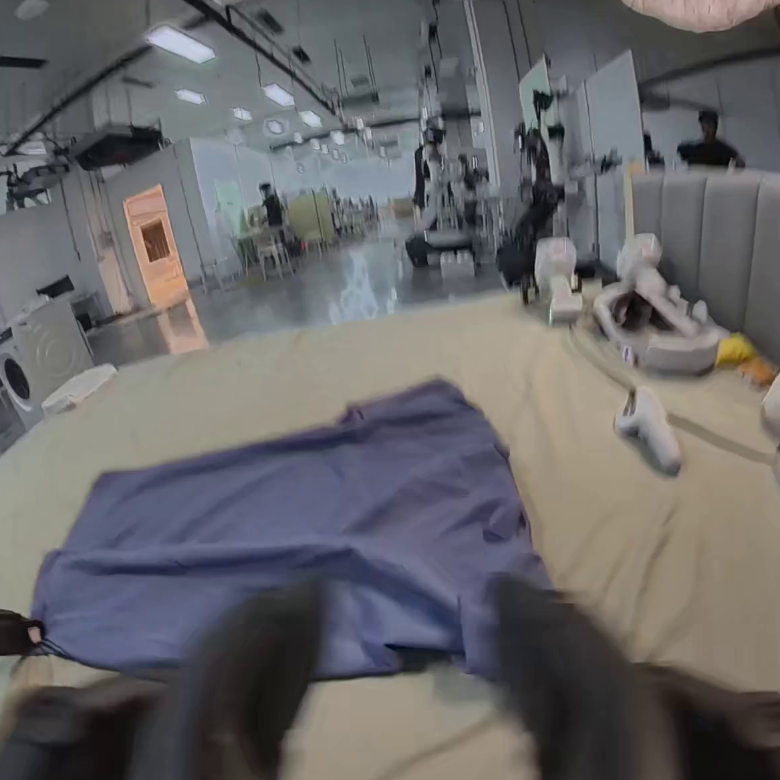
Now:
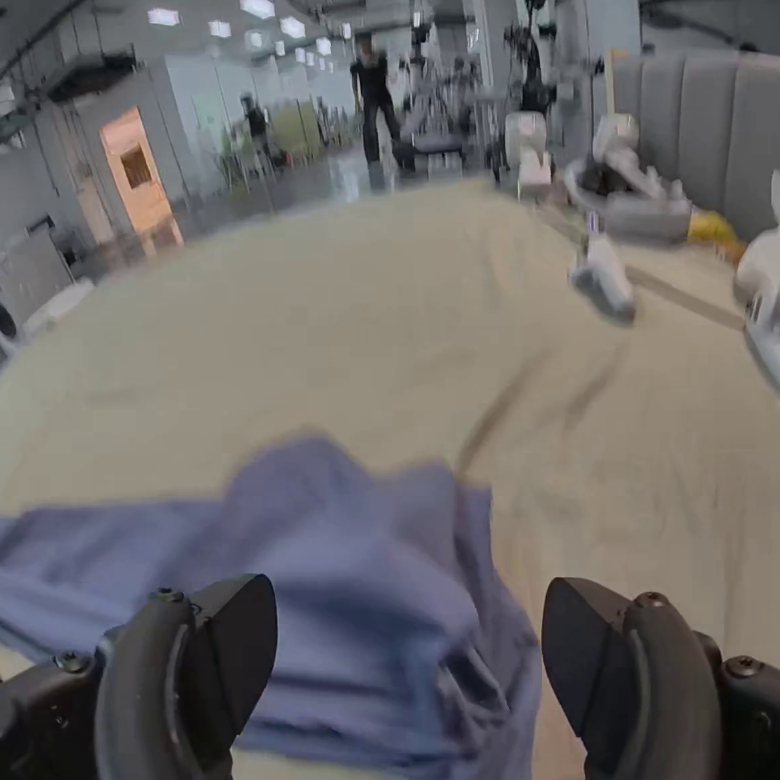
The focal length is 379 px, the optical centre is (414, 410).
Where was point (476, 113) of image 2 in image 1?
[484, 207]
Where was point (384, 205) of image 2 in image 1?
[418, 324]
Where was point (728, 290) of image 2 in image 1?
[757, 422]
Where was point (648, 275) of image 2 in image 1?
[687, 420]
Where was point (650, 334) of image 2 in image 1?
[694, 484]
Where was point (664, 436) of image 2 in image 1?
[713, 594]
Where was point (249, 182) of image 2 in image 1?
[265, 269]
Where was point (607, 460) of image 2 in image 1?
[669, 624]
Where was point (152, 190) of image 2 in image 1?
[170, 265]
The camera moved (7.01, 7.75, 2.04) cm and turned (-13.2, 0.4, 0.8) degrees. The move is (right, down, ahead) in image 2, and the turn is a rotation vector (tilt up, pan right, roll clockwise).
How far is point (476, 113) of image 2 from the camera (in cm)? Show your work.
In image 1: (484, 207)
Lens distortion: too large to triangulate
Estimated depth ≈ 322.1 cm
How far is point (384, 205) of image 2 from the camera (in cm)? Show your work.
In image 1: (418, 324)
Lens distortion: too large to triangulate
Estimated depth ≈ 78.6 cm
